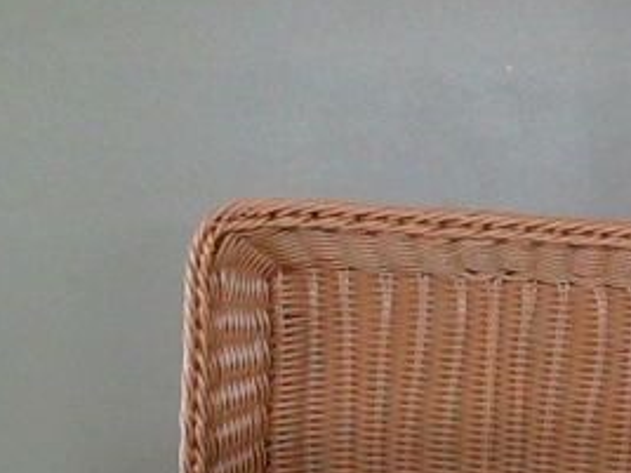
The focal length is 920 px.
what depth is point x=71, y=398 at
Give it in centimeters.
Roughly 60.1 centimeters.
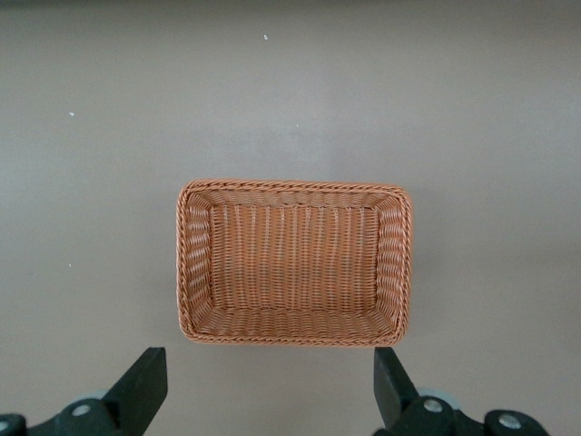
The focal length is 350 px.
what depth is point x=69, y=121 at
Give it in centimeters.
Roughly 55.7 centimeters.
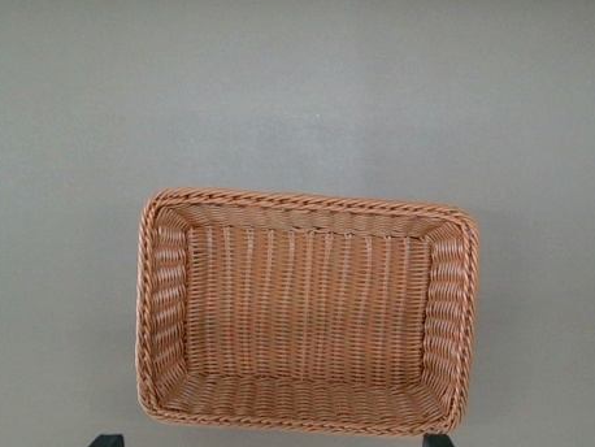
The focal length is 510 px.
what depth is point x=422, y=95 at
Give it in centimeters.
Roughly 56.4 centimeters.
